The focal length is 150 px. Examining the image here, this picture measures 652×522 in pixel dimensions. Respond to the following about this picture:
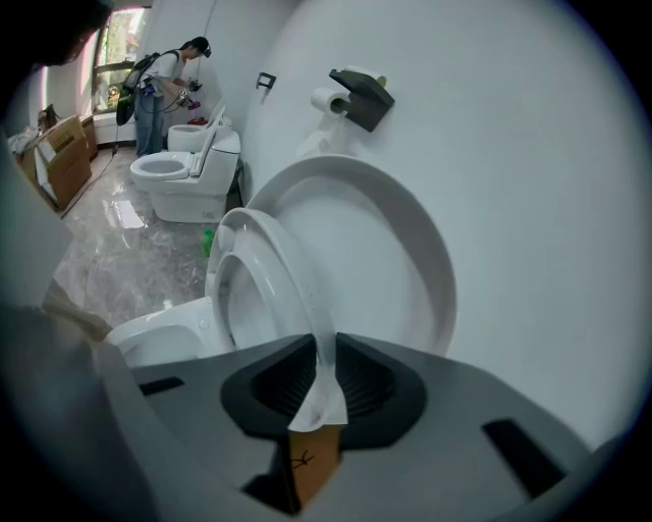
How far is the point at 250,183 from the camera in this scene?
1011mm

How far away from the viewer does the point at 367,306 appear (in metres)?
0.156

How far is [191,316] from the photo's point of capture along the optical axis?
0.364 meters

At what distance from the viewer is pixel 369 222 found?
0.149 meters

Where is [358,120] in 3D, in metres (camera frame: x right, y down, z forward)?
(0.078, -0.331, 0.293)

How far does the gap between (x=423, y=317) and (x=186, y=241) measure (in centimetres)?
127.8

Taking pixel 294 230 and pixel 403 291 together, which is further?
pixel 294 230

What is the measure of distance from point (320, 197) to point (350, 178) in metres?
0.049

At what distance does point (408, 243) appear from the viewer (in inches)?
4.91

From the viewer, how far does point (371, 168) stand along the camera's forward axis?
117mm

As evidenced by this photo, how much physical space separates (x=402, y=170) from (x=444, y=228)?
0.448 feet

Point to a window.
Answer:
(120, 40)

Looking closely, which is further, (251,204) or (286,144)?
(286,144)

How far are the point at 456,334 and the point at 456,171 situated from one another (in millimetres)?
279

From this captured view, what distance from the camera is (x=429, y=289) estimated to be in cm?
11.3

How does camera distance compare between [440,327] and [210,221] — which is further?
[210,221]

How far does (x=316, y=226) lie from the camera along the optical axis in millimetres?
193

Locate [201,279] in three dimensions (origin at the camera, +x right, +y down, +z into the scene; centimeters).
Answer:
(-75.6, 13.3, 77.7)
